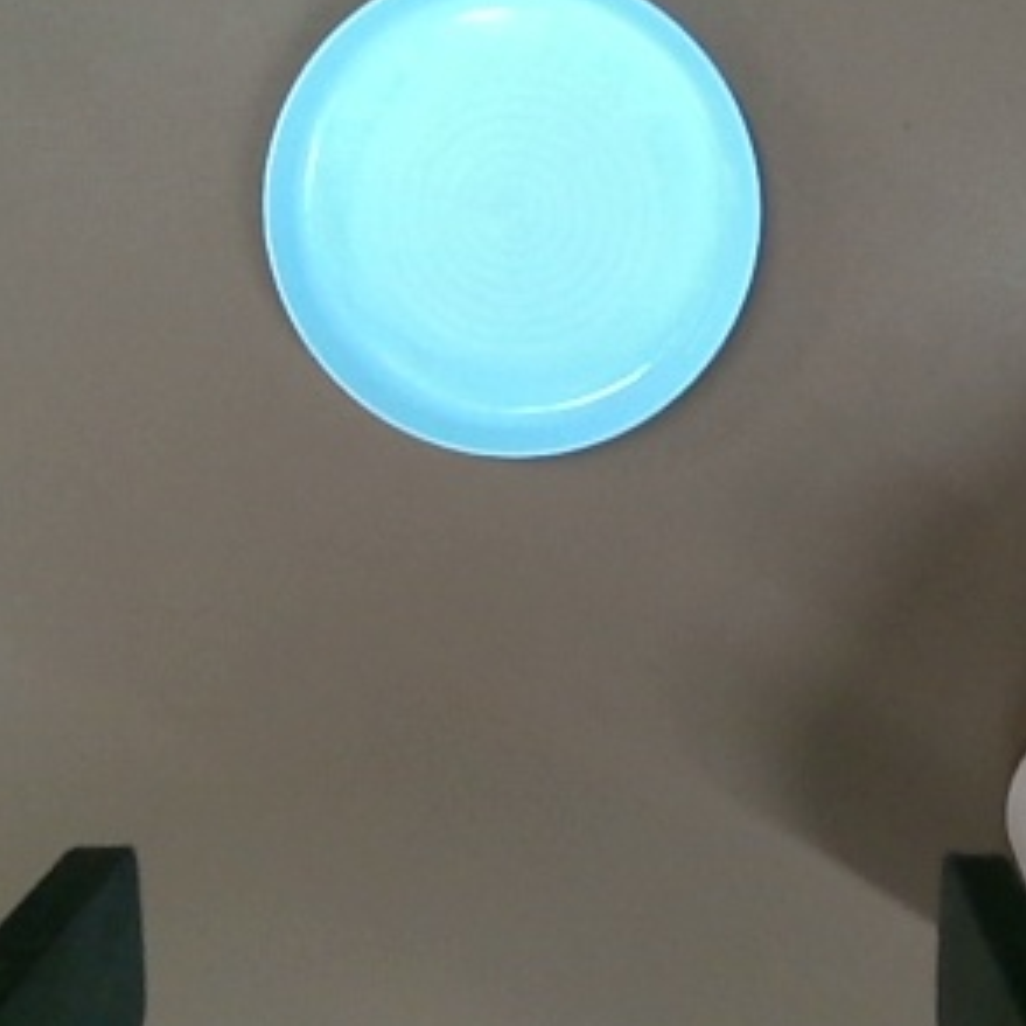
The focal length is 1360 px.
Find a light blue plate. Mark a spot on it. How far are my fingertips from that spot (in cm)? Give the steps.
Where the fingertips would meet: pixel (538, 927), depth ≈ 16.4 cm
Light blue plate: pixel (516, 180), depth ≈ 51.8 cm
Forward = object depth - fingertip depth = 51.8 - 16.4 = 35.4 cm
Right of the fingertips ≈ -3.0 cm
Down from the fingertips ≈ -15.1 cm
Distance = √(forward² + right² + down²) = √(35.4² + (-3.0)² + (-15.1)²) = 38.6 cm
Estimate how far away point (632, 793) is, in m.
0.587
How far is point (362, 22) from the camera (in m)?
0.499
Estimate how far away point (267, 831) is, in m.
0.587
